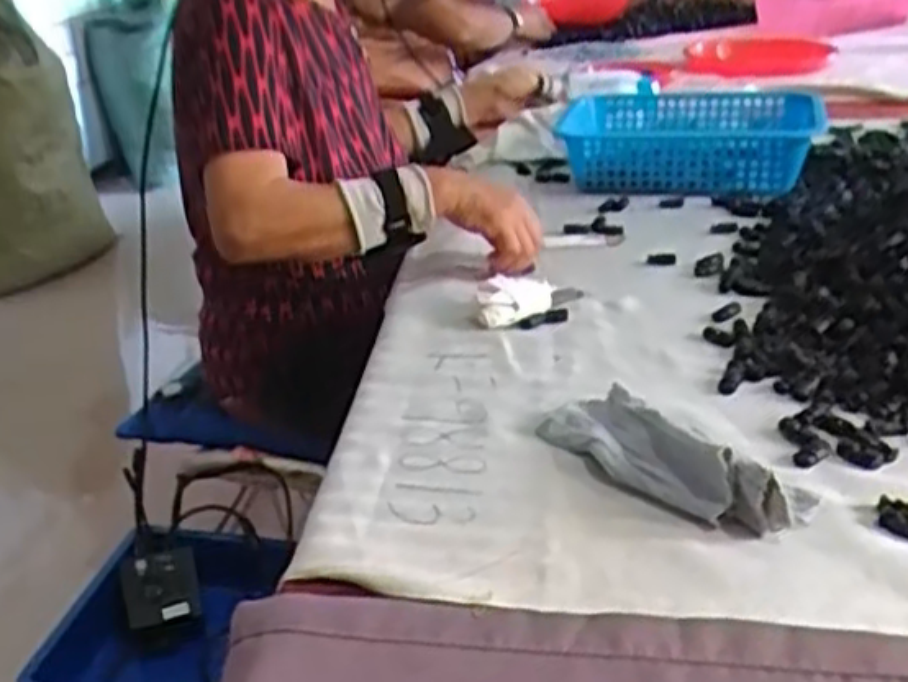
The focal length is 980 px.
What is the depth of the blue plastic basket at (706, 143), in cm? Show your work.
Edge pixels: (552, 129), (827, 129)
Real size ≈ 33.9 cm
Apparent size = 827 - 552 = 275 px
Depth = focal length × real size / apparent size = 980 × 33.9 / 275 = 120.8 cm
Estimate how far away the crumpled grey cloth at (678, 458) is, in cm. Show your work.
Edge pixels: (560, 407), (806, 523)
Real size ≈ 17.6 cm
Apparent size = √((806 - 560)² + (523 - 407)²) = 272 px
Depth = focal length × real size / apparent size = 980 × 17.6 / 272 = 63.4 cm
